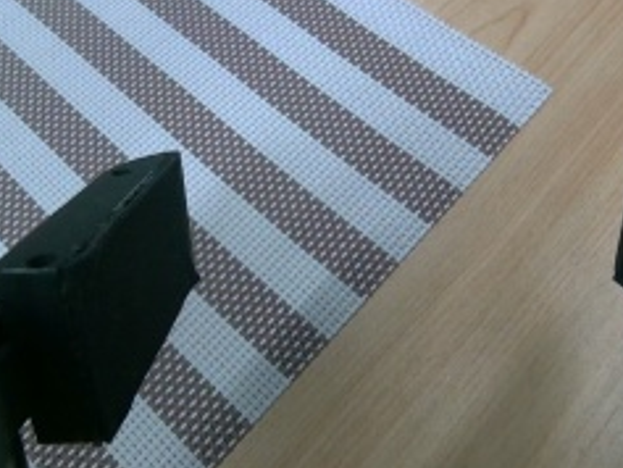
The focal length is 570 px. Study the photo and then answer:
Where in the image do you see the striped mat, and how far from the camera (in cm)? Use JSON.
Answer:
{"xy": [143, 114], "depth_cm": 15.1}

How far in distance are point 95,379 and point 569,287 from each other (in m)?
0.094

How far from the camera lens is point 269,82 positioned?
0.490ft

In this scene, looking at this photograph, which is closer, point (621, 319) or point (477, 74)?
point (621, 319)

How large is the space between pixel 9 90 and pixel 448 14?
0.394 feet

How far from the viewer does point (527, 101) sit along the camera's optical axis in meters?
0.136

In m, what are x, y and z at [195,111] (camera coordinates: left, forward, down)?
(0.029, 0.149, -0.032)

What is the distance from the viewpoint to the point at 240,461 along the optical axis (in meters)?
0.118

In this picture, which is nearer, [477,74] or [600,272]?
[600,272]

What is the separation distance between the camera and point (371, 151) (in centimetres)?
13.8

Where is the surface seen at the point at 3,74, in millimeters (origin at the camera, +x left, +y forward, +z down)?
(83, 162, -44)

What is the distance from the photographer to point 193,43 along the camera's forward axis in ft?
0.517

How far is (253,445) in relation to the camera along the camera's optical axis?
118 mm

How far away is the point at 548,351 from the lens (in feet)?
0.380

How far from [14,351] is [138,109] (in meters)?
0.093

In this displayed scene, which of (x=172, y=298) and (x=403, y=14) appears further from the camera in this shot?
(x=403, y=14)

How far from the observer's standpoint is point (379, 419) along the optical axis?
0.381ft

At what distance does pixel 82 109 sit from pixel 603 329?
13.8cm
